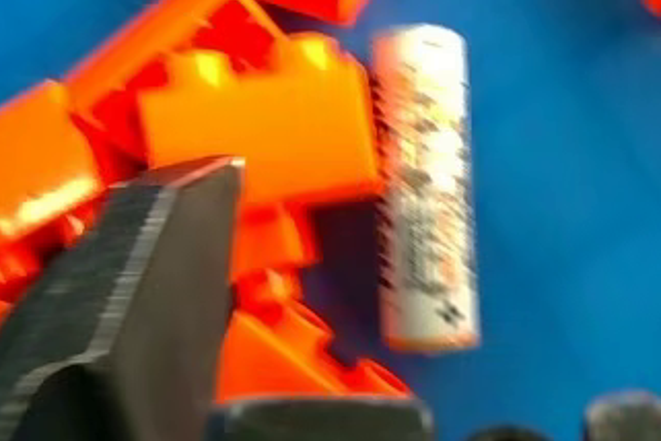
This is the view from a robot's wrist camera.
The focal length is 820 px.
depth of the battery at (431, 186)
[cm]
12.3
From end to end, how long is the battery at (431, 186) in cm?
4.9
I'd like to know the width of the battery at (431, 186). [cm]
1.3
